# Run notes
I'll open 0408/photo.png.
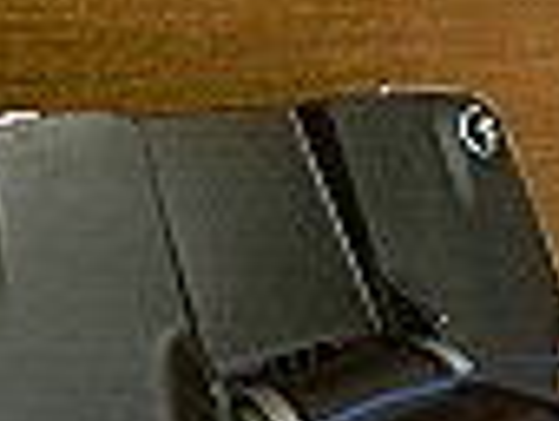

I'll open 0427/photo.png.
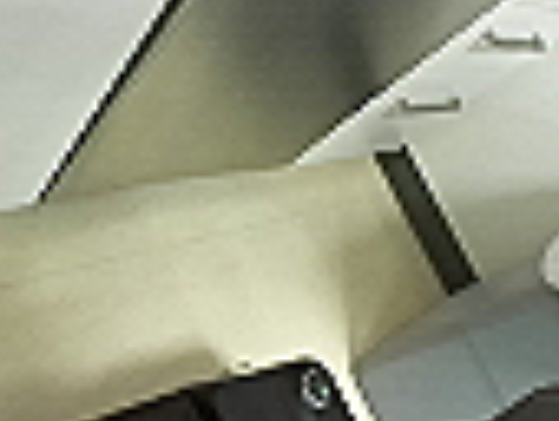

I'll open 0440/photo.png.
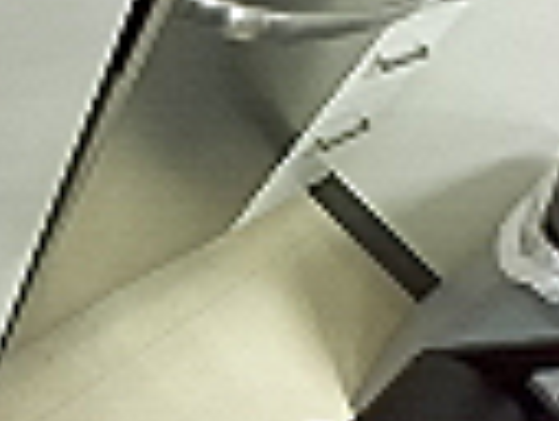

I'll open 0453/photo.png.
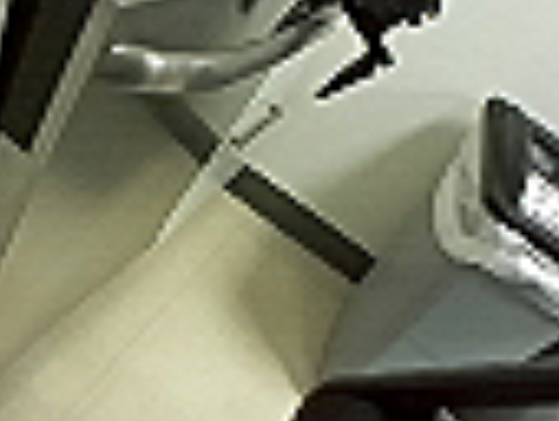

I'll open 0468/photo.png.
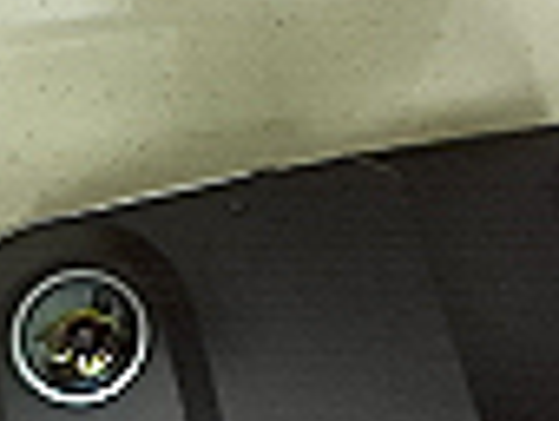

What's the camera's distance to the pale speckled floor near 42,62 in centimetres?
Approx. 53.5cm.

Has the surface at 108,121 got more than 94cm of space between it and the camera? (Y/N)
N.

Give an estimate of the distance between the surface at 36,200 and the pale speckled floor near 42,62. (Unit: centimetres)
Approx. 12.8cm.

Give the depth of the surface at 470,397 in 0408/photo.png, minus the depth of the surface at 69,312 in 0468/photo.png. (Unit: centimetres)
12.0cm.

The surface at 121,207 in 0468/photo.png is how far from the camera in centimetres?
Approx. 26.2cm.

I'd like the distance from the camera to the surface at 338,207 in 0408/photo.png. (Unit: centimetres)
Approx. 58.1cm.

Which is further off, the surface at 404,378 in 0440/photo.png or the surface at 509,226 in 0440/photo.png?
The surface at 509,226 in 0440/photo.png.

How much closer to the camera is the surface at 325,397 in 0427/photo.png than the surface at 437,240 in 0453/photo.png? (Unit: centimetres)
22.1cm.

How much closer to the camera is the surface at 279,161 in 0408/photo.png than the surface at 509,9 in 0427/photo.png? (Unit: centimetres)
50.3cm.

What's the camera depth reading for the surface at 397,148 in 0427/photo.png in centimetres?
Approx. 174.2cm.

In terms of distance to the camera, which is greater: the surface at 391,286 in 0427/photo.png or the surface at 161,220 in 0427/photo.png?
The surface at 391,286 in 0427/photo.png.

